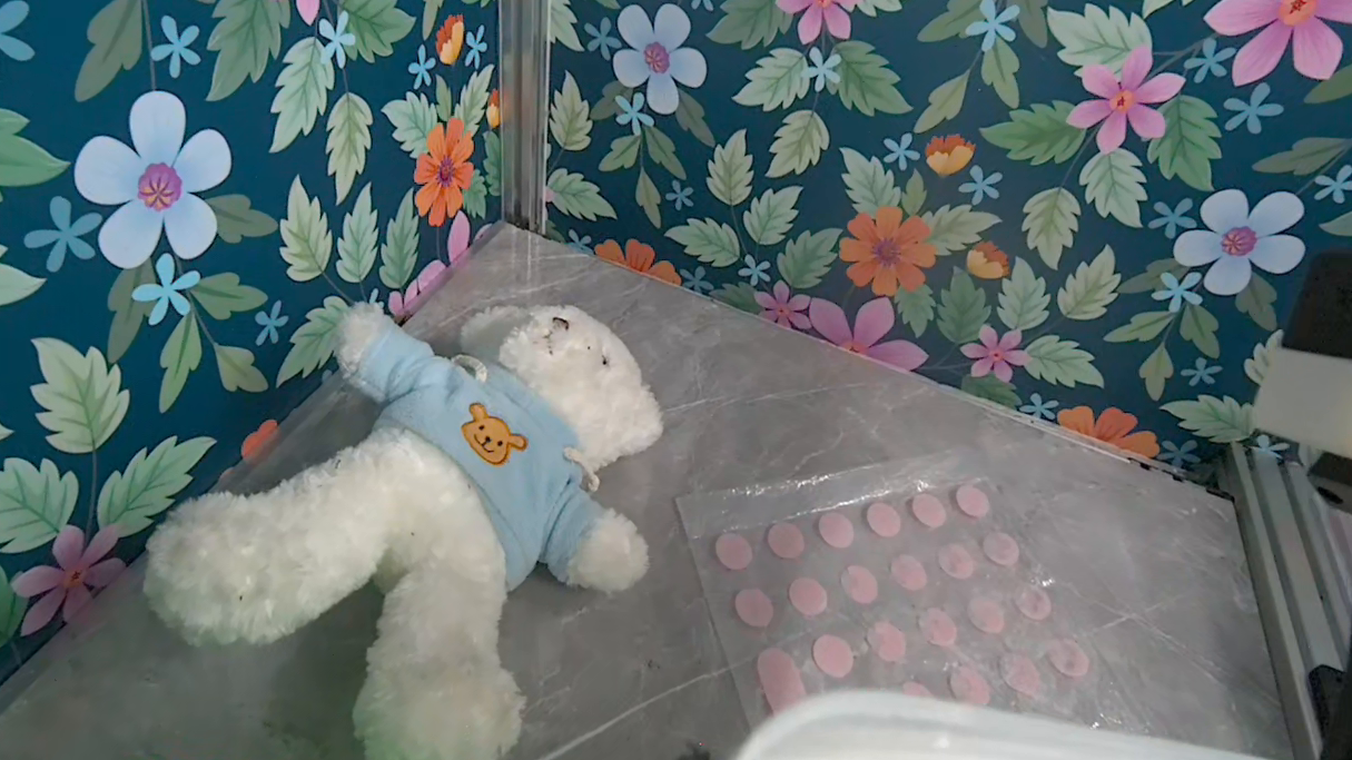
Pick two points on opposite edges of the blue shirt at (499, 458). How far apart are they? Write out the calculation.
Real span: about 16.5 cm
Edge pixels: (393, 331), (576, 551)
Span in the image = sqrt((576 - 393)^2 + (551 - 331)^2) = 286 px
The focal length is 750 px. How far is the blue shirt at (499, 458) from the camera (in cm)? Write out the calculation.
Distance = focal length * real span / span in the image = 750 * 16.5 / 286 = 43.3 cm
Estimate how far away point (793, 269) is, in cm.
73.8
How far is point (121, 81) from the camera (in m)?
0.37
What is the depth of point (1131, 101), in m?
0.56
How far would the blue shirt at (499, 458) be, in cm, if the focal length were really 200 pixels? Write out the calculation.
Distance = focal length * real span / span in the image = 200 * 16.5 / 286 = 11.5 cm
